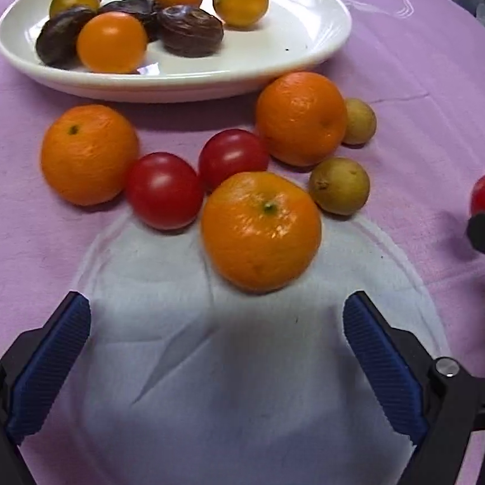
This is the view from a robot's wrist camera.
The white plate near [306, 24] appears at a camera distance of 23.4 centimeters.
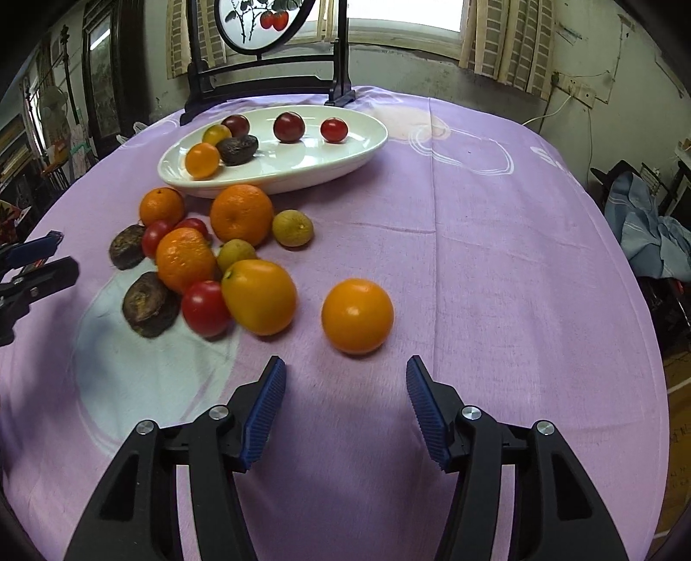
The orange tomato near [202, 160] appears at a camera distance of 20.1 centimeters.
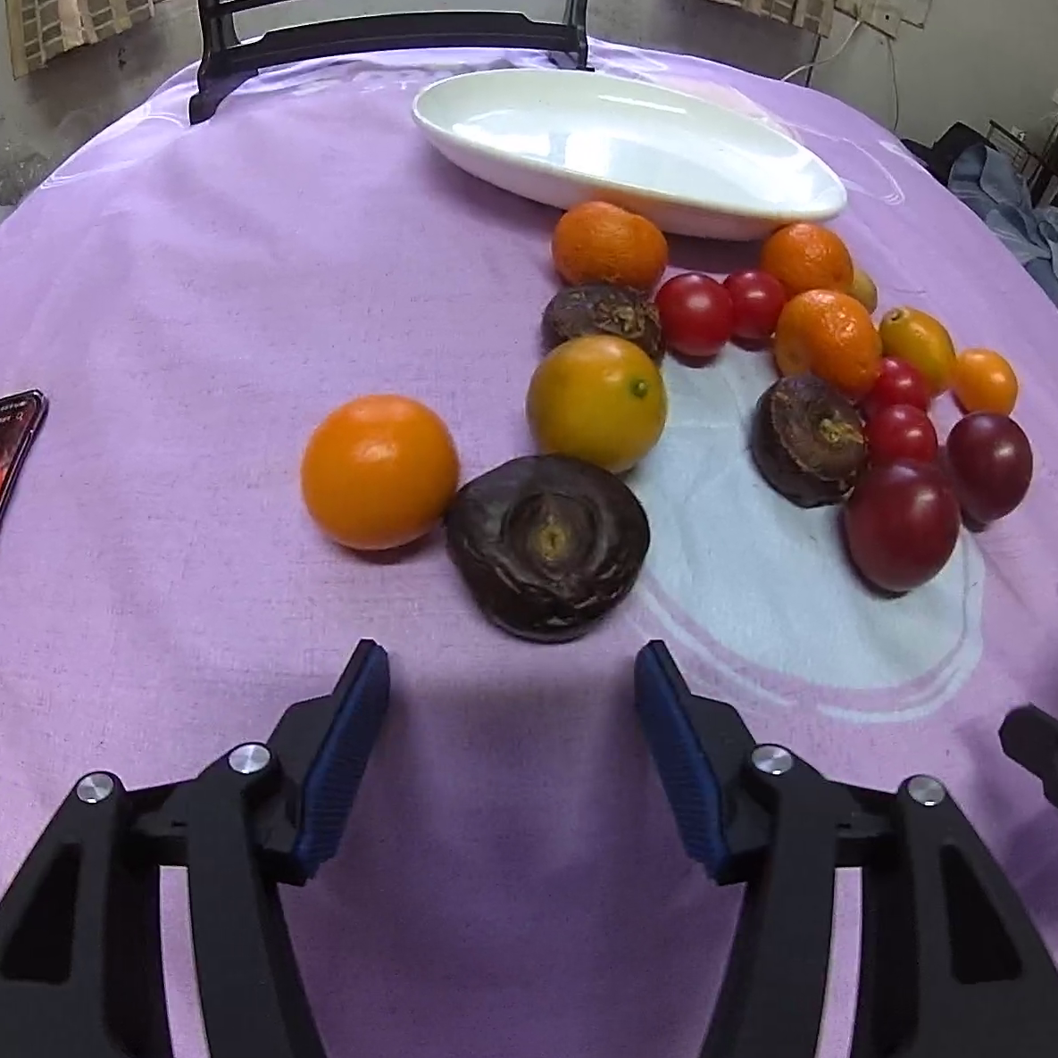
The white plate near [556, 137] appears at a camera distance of 27.8 centimeters.
